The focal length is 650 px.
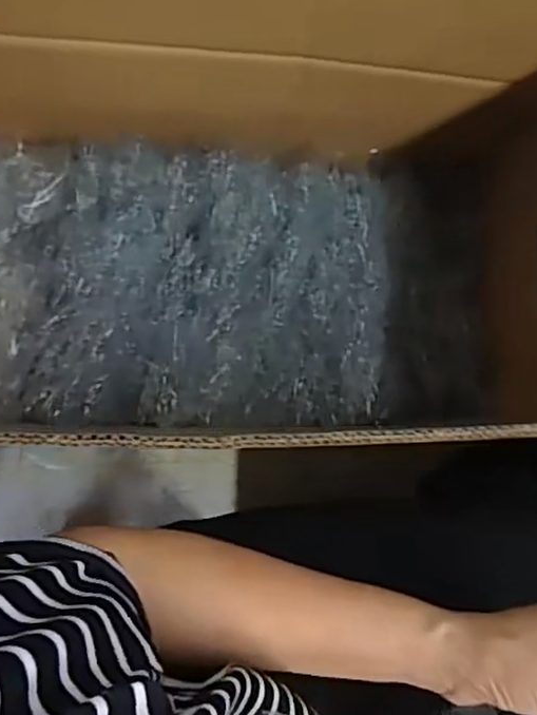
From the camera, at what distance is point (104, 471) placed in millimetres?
1044

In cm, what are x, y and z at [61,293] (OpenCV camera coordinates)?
(-21.5, -6.7, 67.4)

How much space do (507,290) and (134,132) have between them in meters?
0.449

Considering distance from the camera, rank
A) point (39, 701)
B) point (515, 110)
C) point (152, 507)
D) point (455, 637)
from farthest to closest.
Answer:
point (152, 507)
point (515, 110)
point (455, 637)
point (39, 701)

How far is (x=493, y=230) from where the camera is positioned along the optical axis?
713 mm

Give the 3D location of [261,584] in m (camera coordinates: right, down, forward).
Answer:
(-0.005, 0.132, 0.389)

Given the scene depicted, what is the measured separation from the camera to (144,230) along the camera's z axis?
0.699 metres

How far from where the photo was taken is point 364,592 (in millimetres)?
389

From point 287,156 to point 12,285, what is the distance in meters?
0.338

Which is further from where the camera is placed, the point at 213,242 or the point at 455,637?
the point at 213,242

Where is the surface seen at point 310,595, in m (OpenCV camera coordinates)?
(0.024, 0.138, 0.388)

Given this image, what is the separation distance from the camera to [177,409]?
68.5 cm

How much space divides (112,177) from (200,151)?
10.3cm

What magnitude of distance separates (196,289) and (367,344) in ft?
0.646

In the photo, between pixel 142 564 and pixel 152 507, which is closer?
pixel 142 564

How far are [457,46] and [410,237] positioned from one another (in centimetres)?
25.5

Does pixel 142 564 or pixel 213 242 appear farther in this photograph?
pixel 213 242

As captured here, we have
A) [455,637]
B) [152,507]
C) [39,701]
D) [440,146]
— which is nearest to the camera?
[39,701]

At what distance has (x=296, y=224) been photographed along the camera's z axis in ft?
2.405

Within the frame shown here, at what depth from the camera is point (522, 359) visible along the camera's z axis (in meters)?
0.661

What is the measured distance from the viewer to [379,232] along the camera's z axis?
75.0 cm

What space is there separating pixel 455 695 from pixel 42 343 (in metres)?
0.467

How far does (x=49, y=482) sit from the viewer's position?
1042mm
